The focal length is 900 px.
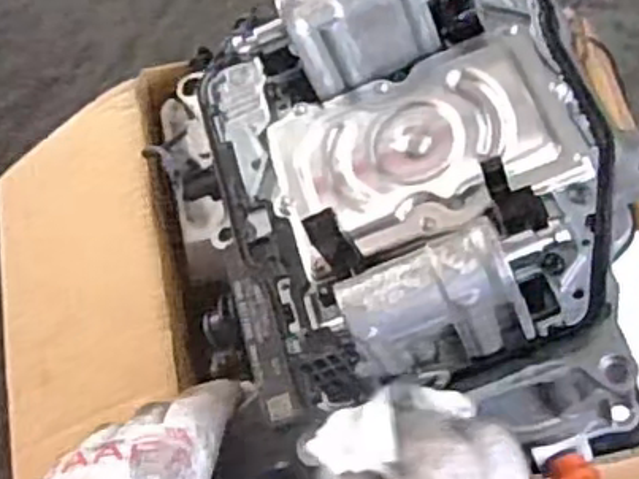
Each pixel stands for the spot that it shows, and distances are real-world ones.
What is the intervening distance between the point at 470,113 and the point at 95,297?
0.265 m

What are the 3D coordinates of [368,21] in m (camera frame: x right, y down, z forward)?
(0.023, -0.101, 0.414)

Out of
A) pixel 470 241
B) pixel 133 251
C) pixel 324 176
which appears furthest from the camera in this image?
pixel 133 251

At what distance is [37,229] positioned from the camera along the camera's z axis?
595 millimetres

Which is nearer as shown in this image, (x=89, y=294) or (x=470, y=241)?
(x=470, y=241)

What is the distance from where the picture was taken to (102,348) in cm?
53.4

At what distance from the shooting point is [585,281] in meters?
0.367

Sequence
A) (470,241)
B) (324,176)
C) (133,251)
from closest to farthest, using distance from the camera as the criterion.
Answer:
(470,241) → (324,176) → (133,251)

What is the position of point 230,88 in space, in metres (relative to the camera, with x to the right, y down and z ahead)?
(-0.046, -0.080, 0.474)

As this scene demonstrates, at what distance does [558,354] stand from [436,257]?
7.9 centimetres

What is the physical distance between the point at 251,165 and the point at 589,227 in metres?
0.164

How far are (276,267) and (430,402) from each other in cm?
9.9

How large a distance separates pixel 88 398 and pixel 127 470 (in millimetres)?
196

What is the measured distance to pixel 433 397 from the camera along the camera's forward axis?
14.25 inches

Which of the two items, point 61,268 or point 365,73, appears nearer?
point 365,73

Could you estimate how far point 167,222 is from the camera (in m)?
0.541

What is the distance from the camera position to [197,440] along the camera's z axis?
1.201 ft

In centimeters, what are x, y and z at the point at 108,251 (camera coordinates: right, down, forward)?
(-12.7, 0.7, 54.9)

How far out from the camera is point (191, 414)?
37.9cm

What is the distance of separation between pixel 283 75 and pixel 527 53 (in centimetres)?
12.7

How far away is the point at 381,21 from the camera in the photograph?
1.360 ft

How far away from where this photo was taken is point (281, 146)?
17.11 inches
